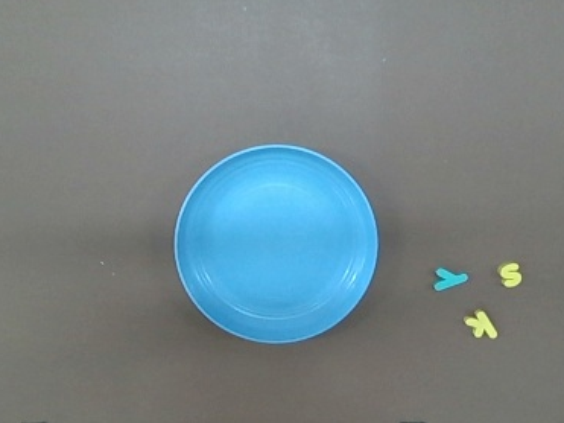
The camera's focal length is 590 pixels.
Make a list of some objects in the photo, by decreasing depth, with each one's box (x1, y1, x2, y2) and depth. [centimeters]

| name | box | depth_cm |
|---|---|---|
| yellow letter | [464, 310, 497, 339] | 61.0 |
| yellow letter | [497, 263, 523, 288] | 60.2 |
| blue plate | [175, 145, 379, 344] | 59.4 |

